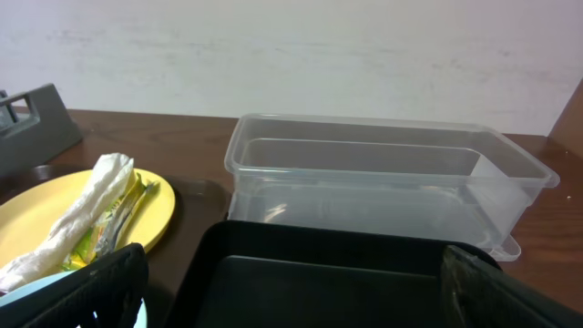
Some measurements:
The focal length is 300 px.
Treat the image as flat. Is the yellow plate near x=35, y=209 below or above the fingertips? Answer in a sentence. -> The yellow plate near x=35, y=209 appears above the fingertips in the image.
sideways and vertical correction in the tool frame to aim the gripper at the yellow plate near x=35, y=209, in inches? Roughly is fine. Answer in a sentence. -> It's 12 in left and 5 in down in the gripper's frame.
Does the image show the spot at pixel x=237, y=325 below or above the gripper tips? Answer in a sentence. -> In the image, the spot at pixel x=237, y=325 is below the gripper tips.
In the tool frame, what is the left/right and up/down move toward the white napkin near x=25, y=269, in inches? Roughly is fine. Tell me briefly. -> You'd move 9 in left and 4 in down.
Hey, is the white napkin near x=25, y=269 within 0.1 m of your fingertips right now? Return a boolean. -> false
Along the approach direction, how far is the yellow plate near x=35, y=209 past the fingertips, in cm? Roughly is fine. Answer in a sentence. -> Along the gripper's pointing direction, the yellow plate near x=35, y=209 lies ahead of the fingertips by 21 cm.
